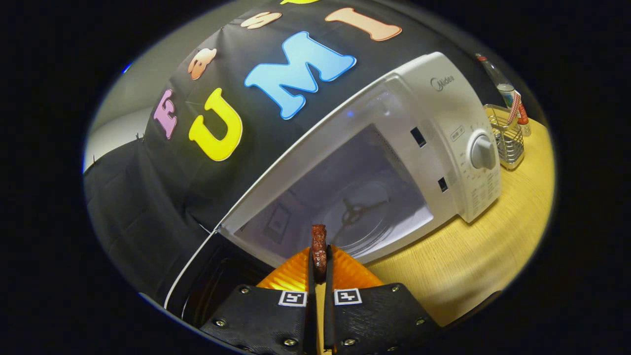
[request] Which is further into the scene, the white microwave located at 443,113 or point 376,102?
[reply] point 376,102
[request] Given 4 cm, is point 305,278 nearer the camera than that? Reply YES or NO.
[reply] NO
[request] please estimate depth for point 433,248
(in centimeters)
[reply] about 18.0 cm
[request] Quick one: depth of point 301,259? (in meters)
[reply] about 0.110 m
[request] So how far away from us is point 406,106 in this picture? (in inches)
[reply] about 4.4 in
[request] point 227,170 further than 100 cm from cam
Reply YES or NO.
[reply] NO
